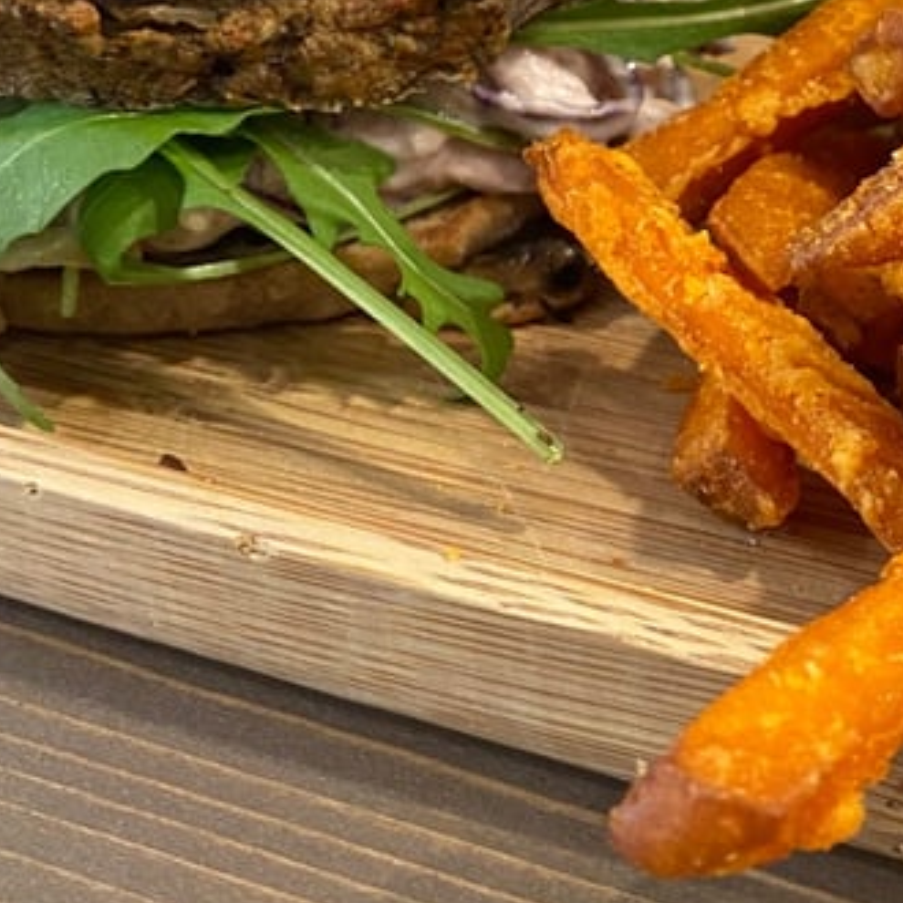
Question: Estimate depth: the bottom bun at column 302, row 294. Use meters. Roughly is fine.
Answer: ~0.39 m

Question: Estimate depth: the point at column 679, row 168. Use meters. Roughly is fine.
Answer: ~0.35 m

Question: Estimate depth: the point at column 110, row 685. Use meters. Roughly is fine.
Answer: ~0.33 m

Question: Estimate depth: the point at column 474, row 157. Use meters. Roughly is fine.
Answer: ~0.39 m

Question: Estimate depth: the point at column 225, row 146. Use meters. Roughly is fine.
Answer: ~0.38 m

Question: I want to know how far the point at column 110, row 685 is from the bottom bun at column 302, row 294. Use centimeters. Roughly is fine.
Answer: ~7 cm

